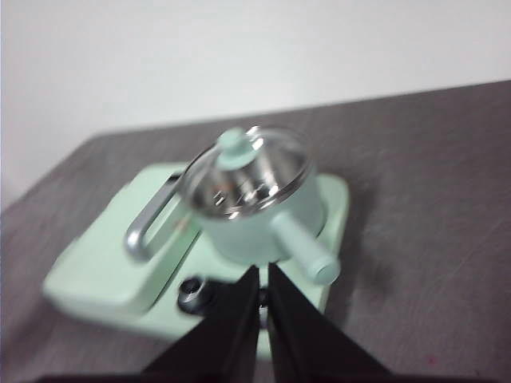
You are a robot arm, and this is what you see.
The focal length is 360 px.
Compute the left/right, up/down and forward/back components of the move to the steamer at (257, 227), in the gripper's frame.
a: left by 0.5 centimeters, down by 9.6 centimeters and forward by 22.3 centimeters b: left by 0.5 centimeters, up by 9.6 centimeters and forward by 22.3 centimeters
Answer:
a: left by 0.5 centimeters, down by 9.6 centimeters and forward by 22.3 centimeters
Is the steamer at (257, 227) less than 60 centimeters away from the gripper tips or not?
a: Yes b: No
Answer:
a: Yes
